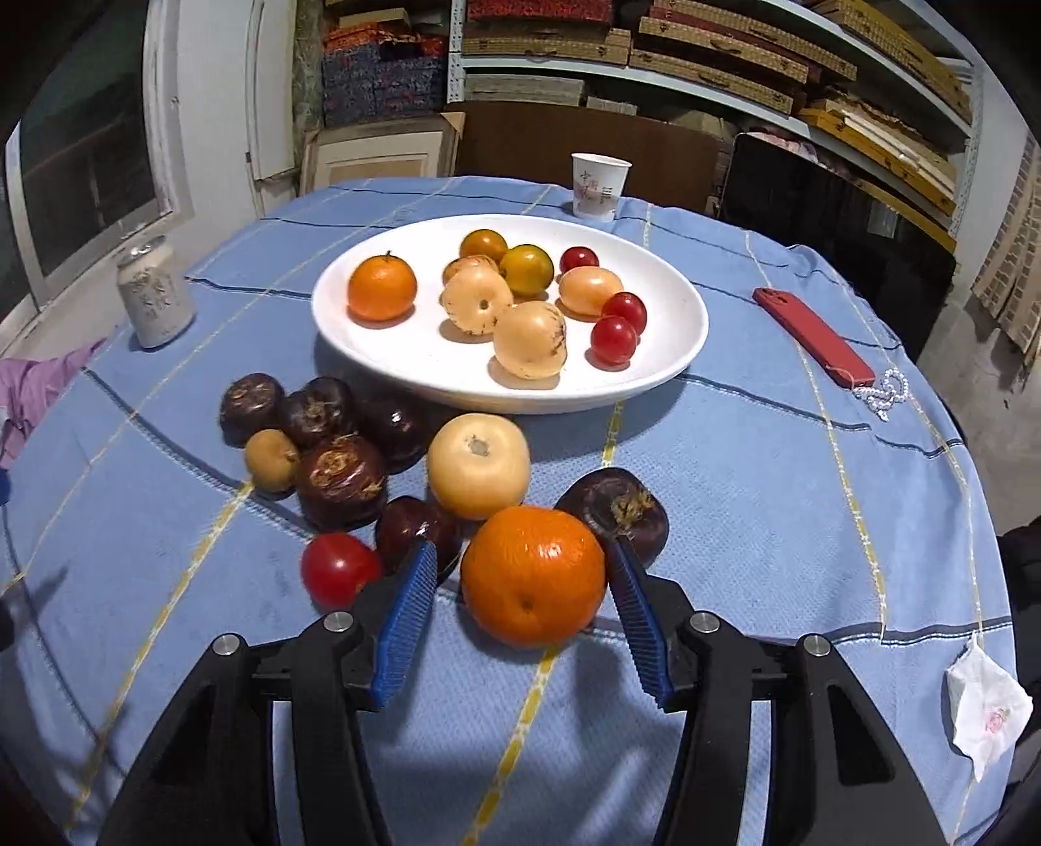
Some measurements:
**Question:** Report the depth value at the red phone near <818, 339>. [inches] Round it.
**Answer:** Close to 12 inches.

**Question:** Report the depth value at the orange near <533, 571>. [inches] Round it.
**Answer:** Close to 4 inches.

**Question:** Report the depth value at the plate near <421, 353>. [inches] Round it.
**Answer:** Close to 9 inches.

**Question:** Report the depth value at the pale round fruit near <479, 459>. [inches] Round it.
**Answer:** Close to 6 inches.

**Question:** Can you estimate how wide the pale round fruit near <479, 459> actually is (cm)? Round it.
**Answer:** I'd say 4 centimeters.

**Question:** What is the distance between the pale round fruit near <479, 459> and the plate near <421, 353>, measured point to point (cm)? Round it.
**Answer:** Straight line: 10 centimeters.

